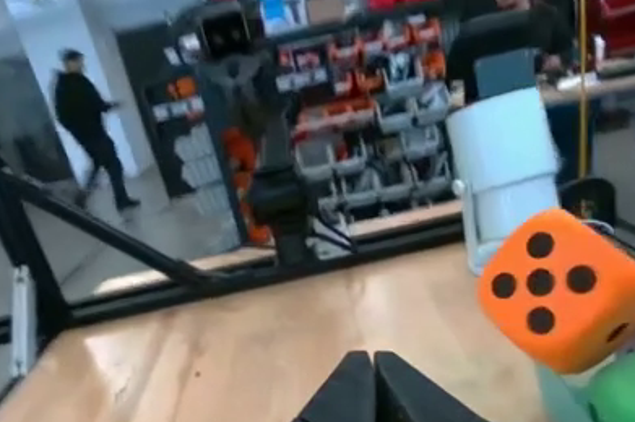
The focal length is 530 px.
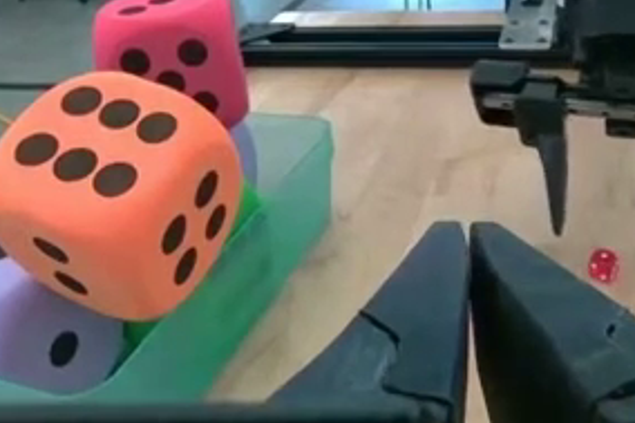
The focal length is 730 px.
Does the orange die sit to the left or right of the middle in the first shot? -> right
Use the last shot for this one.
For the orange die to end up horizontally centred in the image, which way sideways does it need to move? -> right
